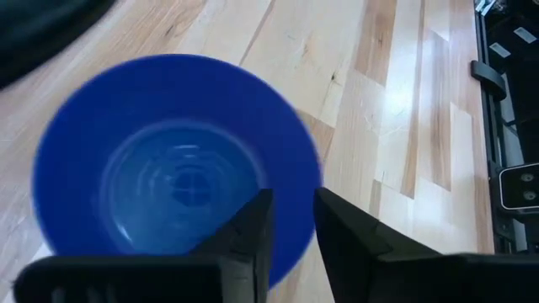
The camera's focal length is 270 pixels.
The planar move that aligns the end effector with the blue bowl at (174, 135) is 6.5 cm left and 1.2 cm up.
